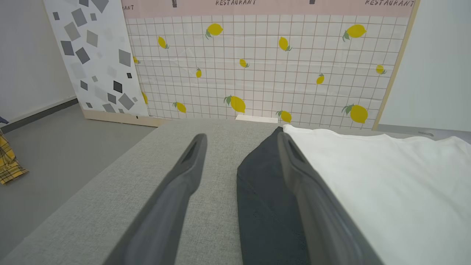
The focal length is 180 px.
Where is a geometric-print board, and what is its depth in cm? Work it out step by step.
Pixel: (193, 73)
Edge pixels: (136, 66), (391, 73)
Size in the image = sqrt((391 - 136)**2 + (73 - 66)**2) = 255 px
Actual size ~ 124.8 cm
Depth = focal length * actual size / size in the image = 180 * 124.8 / 255 = 88.1 cm
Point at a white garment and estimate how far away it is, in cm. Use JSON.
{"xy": [398, 179], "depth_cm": 25.1}
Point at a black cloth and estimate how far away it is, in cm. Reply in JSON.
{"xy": [273, 245], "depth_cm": 18.1}
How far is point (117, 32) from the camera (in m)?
0.92
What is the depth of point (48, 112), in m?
1.38
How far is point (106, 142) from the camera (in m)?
1.05
